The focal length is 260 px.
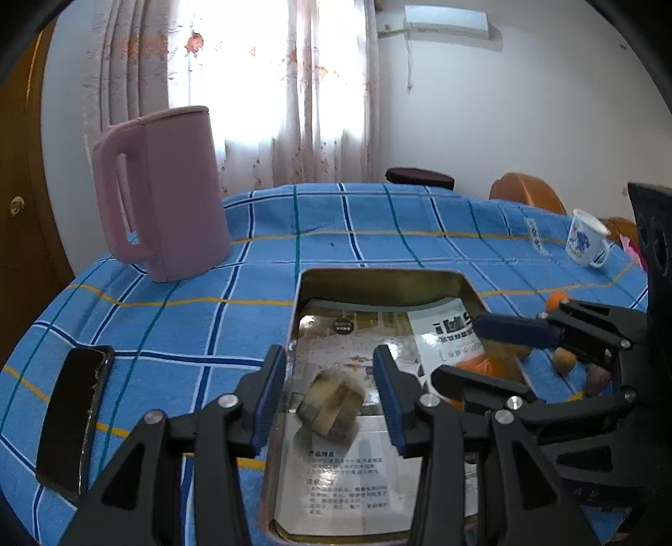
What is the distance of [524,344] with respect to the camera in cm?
11.8

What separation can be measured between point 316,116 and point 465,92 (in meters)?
1.586

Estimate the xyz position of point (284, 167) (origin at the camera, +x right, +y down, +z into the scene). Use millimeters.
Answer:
(-237, -650, 1279)

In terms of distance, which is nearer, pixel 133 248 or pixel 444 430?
pixel 444 430

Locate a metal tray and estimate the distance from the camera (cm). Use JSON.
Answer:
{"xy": [384, 277], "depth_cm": 22.4}

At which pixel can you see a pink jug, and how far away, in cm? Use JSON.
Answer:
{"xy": [164, 193], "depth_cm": 23.7}

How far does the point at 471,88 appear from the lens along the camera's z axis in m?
1.559

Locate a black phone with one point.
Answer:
(74, 416)

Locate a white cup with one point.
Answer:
(584, 244)

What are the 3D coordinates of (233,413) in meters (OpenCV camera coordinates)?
(-0.030, 0.041, 0.072)

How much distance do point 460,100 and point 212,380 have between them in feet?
8.908

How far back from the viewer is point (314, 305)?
23.8 centimetres

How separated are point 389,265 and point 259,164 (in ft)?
3.470

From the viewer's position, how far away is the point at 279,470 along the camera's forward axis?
0.379ft

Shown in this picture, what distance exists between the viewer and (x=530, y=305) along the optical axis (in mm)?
237

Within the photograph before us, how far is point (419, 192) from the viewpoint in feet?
1.341

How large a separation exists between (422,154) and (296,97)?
5.186ft

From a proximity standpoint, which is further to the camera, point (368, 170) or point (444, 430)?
point (368, 170)

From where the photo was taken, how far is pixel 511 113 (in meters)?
1.488

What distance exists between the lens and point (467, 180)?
2074 mm

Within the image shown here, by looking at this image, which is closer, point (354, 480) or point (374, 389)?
point (354, 480)
